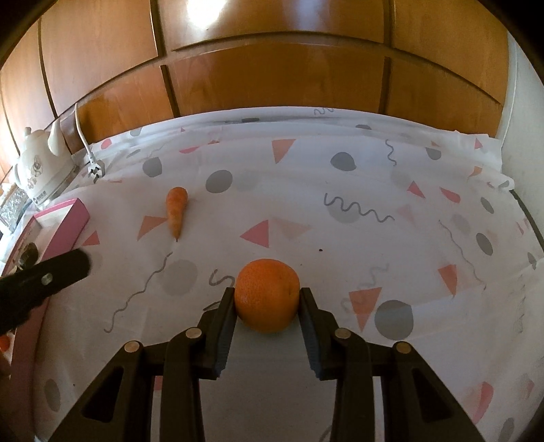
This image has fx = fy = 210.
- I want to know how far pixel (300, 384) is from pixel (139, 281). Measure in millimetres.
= 136
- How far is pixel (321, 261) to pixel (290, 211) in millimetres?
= 55
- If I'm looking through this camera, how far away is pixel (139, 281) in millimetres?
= 136
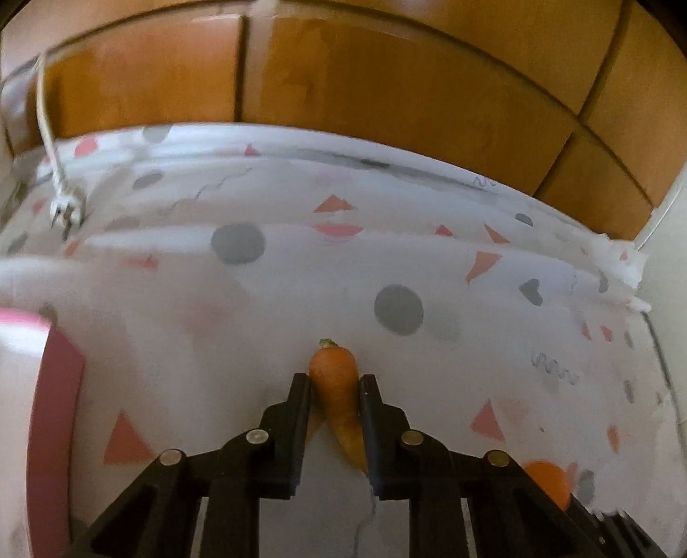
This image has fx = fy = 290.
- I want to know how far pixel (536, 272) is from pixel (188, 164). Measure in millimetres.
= 316
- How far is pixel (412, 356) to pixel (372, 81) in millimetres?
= 247
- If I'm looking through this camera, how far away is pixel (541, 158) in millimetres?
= 282
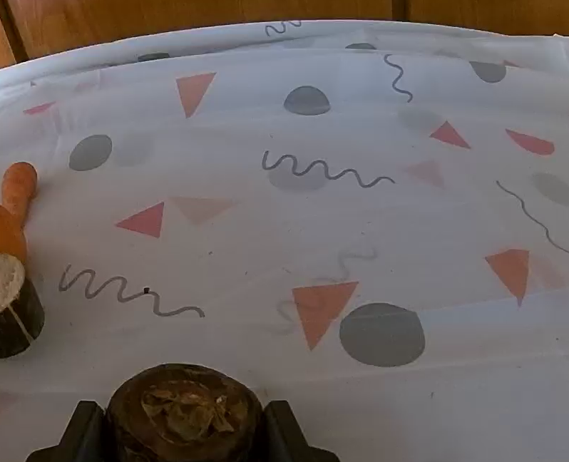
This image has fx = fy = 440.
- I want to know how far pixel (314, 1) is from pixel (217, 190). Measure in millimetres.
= 274
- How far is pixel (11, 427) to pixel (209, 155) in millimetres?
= 172
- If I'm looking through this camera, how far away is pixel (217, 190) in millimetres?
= 213
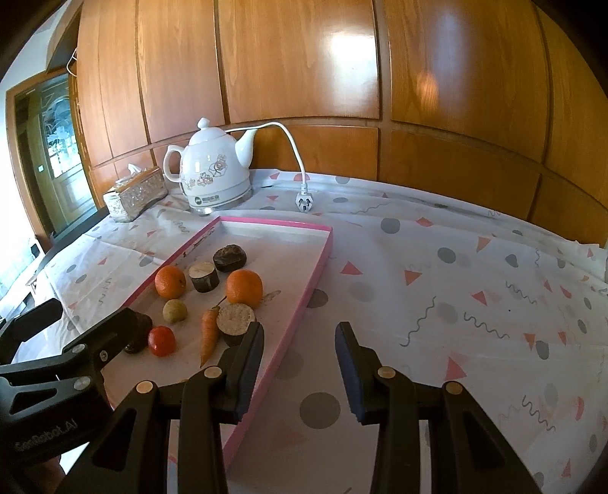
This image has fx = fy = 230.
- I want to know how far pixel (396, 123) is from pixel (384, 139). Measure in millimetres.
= 46
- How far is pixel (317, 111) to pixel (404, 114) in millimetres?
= 179
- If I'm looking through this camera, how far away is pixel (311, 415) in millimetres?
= 152
